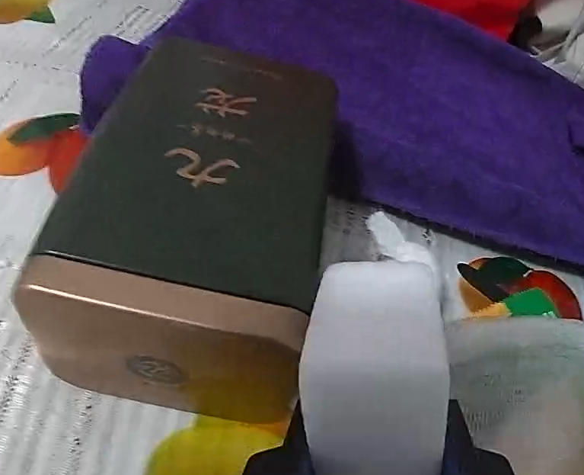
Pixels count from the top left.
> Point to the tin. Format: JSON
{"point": [202, 216]}
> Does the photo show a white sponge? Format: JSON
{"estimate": true}
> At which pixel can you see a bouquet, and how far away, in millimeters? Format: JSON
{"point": null, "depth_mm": null}
